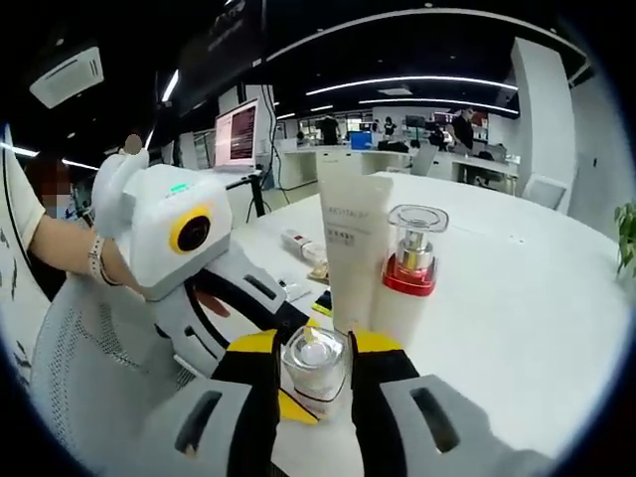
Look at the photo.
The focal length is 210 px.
Input: Distance of the surface at column 379, row 96 relative to the surface at column 210, row 98?
Output: 514.1 centimeters.
Input: Distance of the surface at column 468, row 349 relative to the surface at column 276, row 347?
Output: 23.0 centimeters.
Input: Distance of the surface at column 486, row 193 relative to the surface at column 219, row 268?
Output: 100.8 centimeters.
Input: Depth of the surface at column 379, row 96 from the viewer?
Output: 419.5 centimeters.
Input: Estimate the camera's range to the surface at column 219, row 268.
Output: 13.7 centimeters.
Input: Is the surface at column 276, row 347 or is the surface at column 486, row 193 the farther one from the camera?
Output: The surface at column 486, row 193.
Input: Let me know the depth of the surface at column 468, row 349.
Output: 17.3 centimeters.
Input: Is it the surface at column 210, row 98 or the surface at column 146, row 241 that's closer to the camera?
Output: The surface at column 146, row 241.
